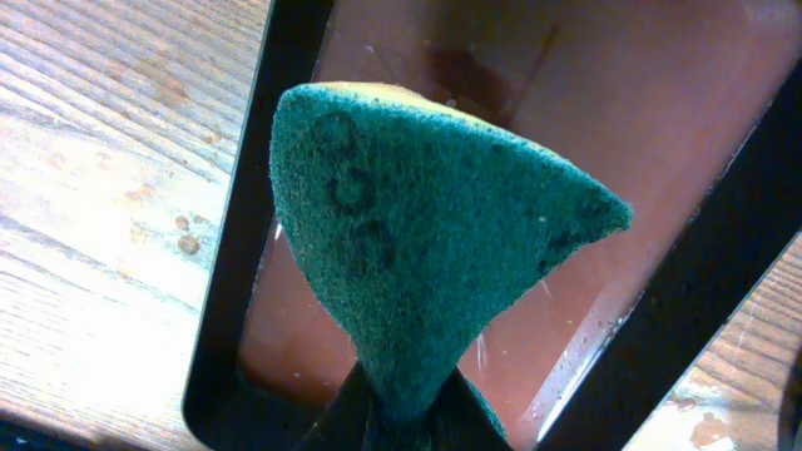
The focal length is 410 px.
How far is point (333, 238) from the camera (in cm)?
7.0
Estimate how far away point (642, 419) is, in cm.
16.5
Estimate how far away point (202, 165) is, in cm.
18.3
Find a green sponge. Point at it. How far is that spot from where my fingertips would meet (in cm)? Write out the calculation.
Where the fingertips would meet: pixel (400, 369), depth ≈ 9.5 cm
Green sponge: pixel (435, 212), depth ≈ 6.5 cm
Forward = object depth - fingertip depth = 6.5 - 9.5 = -3.0 cm
Right of the fingertips ≈ 0.6 cm
Down from the fingertips ≈ -3.6 cm
Straight-line distance = √(forward² + right² + down²) = √((-3.0)² + 0.6² + (-3.6)²) = 4.7 cm
